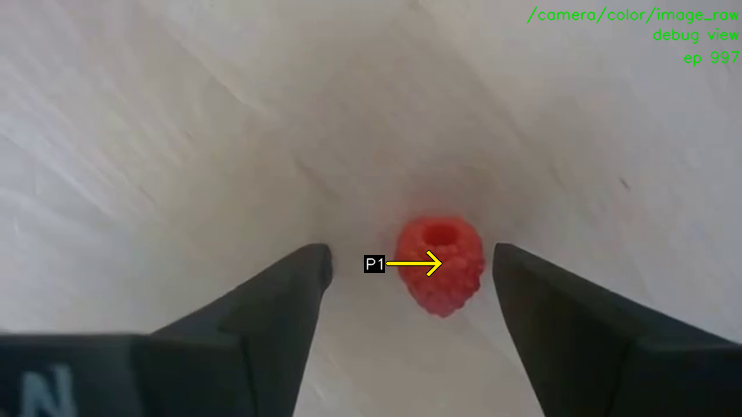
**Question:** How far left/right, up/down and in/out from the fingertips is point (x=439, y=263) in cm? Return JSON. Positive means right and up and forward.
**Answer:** {"right_cm": 0.5, "up_cm": 1.4, "forward_cm": -2.0}

